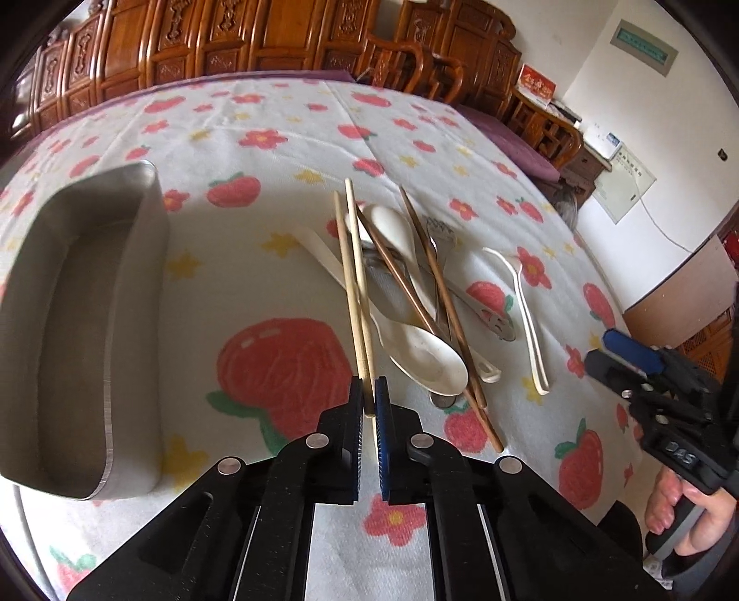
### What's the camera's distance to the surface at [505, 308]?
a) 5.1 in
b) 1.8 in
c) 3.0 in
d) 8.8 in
d) 8.8 in

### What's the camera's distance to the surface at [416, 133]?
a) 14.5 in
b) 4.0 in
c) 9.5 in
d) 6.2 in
a) 14.5 in

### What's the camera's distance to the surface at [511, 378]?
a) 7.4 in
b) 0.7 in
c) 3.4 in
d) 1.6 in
a) 7.4 in

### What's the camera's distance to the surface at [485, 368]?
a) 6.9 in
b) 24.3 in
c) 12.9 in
a) 6.9 in

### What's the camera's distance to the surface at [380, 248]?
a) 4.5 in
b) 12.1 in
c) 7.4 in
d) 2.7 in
c) 7.4 in

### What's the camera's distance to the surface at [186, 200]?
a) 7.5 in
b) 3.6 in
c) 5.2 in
a) 7.5 in

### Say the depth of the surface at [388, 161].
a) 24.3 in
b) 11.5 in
b) 11.5 in

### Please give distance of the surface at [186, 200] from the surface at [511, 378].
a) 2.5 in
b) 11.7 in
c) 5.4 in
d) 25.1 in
b) 11.7 in

